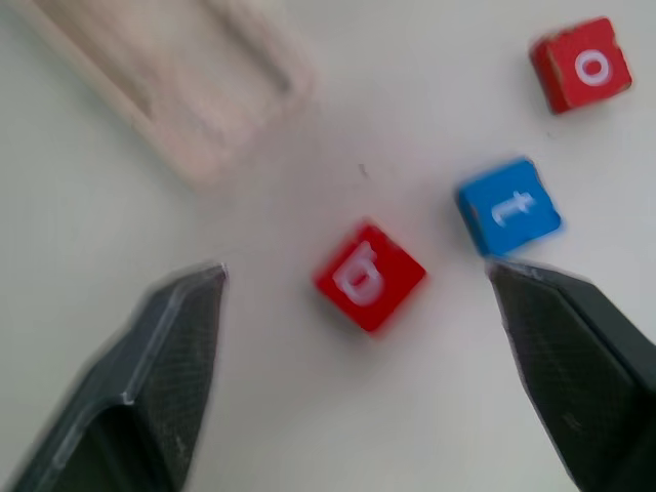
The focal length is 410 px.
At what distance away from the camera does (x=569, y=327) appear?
6.9cm

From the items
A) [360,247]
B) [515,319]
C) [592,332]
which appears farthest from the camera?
[360,247]

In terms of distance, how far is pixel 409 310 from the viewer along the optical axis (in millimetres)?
150

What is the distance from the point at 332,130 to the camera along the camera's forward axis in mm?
156

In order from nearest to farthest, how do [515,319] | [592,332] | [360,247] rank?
1. [592,332]
2. [515,319]
3. [360,247]

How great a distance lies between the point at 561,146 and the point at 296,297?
121 millimetres

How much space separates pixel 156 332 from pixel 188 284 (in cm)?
1.6

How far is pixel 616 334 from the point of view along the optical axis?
63 millimetres

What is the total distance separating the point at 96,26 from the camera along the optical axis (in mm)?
147

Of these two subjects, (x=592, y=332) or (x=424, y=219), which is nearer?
(x=592, y=332)

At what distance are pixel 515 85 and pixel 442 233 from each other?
67 mm

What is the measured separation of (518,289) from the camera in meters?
0.09

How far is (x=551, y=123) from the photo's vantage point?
6.24 inches

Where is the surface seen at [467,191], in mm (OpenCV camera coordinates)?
(54, -20, 147)

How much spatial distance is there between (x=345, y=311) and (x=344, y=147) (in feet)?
0.21

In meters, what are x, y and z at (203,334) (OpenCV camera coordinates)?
(-0.024, 0.019, 0.082)

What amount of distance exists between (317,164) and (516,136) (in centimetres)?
8.0

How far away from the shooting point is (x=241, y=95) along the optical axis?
15.2 cm

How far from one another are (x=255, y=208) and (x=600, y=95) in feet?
0.46

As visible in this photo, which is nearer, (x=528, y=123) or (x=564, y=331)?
(x=564, y=331)

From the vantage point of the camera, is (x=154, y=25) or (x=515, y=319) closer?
(x=515, y=319)

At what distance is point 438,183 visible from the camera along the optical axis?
0.16 meters

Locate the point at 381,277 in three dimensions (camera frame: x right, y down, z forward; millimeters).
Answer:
(21, 12, 144)
